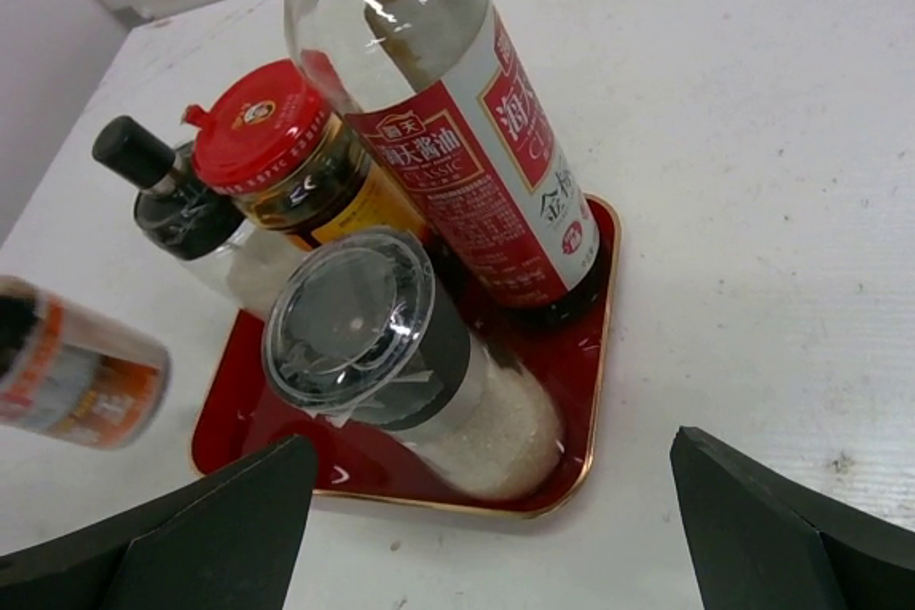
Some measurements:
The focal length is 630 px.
1. How long is a straight line from the fingertips to the red tray at pixel (362, 465)?
(1) 11 centimetres
(2) 3 centimetres
(3) 19 centimetres
(4) 6 centimetres
3
2. How should I move, left or right, to get my gripper in line with the jar at pixel (367, 341)?
(1) right
(2) left
2
3. The tall bottle at pixel (412, 56) sits on which side of the fingers, left or right?
(1) left
(2) right
1
4. Find the depth of the tall bottle at pixel (412, 56).
(1) 11 centimetres
(2) 51 centimetres
(3) 18 centimetres
(4) 30 centimetres
3
5. How far ahead, along the approach direction, is the jar at pixel (367, 341) from the gripper fingers?
(1) 4 centimetres
(2) 7 centimetres
(3) 12 centimetres
1
